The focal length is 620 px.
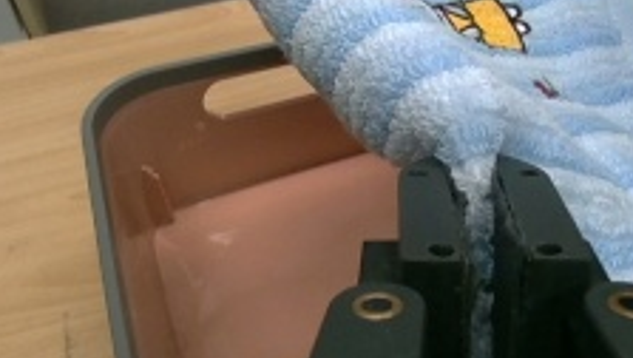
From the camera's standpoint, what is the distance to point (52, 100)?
1.446ft

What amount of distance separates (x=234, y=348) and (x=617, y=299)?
249mm

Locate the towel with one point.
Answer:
(512, 46)

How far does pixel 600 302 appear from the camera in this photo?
0.222 feet

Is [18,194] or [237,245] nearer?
[237,245]

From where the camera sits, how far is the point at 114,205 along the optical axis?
26.4 cm

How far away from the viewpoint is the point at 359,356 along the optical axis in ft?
0.204

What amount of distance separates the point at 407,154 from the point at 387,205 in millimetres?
237

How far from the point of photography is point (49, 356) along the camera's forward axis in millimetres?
304

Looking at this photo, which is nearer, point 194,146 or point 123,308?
point 123,308

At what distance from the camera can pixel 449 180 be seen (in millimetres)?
103

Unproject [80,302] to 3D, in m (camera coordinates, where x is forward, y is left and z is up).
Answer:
(0.325, 0.115, -0.061)

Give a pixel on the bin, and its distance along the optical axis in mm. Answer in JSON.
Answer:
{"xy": [231, 205], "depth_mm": 360}

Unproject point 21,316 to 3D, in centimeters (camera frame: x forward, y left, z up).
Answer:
(32.1, 14.1, -6.7)

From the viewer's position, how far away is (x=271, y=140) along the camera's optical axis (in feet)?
1.164

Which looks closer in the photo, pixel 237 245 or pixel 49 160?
pixel 237 245

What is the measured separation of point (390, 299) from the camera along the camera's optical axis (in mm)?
71

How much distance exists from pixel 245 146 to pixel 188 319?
98 mm

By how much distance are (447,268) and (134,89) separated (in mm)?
259
